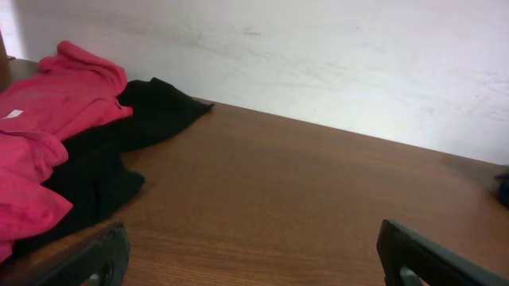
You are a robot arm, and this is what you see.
If I pad the canvas so the T-shirt at (48, 111) ends up centred, which side needs the extra padding, right or left? left
Poking the black garment at (118, 148) so it moves away from the image's vertical centre line: right or left side? right
Which vertical edge of the picture, left or right, is furthest from the T-shirt at (48, 111)? right
